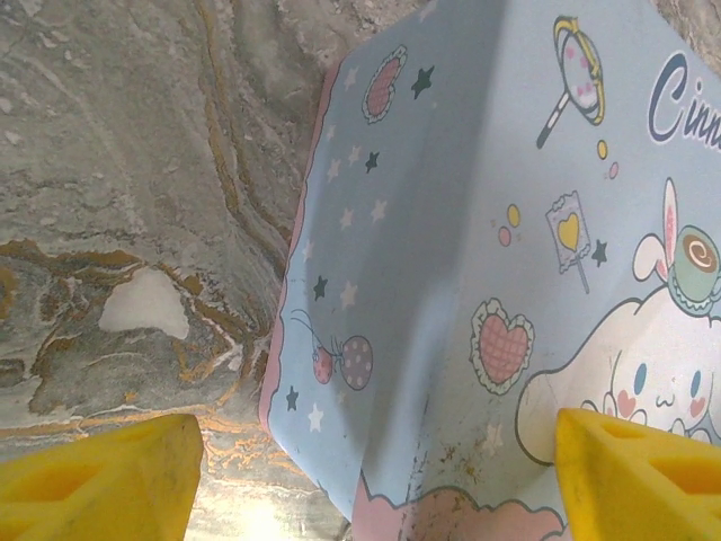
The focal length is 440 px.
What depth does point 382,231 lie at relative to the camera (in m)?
0.09

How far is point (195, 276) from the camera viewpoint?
0.12 metres

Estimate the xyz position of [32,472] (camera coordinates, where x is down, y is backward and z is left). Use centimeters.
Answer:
(3.2, -7.0, 5.2)

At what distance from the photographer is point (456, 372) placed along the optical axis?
0.07 meters

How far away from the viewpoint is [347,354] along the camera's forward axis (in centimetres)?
9.5

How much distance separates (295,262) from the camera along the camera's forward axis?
0.13 meters

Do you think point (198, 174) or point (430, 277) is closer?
point (430, 277)

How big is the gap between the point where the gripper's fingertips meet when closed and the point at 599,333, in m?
0.05

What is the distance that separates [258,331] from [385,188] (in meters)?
0.06

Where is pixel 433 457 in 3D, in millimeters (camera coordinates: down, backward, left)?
(31, -73, -12)

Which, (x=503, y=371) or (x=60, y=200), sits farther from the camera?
(x=60, y=200)

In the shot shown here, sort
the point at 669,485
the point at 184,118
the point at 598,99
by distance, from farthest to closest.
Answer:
the point at 184,118 → the point at 598,99 → the point at 669,485

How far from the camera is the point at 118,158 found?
10.8 centimetres

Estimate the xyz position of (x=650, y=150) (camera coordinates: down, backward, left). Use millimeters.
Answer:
(-26, -96, -64)

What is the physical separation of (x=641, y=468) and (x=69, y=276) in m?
0.12

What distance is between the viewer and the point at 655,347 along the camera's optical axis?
4.25 inches

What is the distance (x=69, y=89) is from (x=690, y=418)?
18.2cm

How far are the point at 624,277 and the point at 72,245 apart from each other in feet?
0.42

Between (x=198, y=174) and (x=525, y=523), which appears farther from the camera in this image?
(x=198, y=174)

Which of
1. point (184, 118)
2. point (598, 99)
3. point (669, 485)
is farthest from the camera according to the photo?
point (184, 118)

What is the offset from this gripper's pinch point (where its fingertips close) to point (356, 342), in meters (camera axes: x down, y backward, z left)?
(-0.020, 0.000, 0.002)

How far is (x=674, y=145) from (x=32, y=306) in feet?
0.50

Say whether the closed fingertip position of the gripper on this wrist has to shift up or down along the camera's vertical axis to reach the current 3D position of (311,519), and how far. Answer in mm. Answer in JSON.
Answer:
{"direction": "down", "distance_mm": 50}

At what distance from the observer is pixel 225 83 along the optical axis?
0.12m

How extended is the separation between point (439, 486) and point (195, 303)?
3.17 inches

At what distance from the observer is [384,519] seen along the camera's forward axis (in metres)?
0.07

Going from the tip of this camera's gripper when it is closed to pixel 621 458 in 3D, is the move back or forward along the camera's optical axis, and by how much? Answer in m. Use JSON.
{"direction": "back", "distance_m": 0.026}
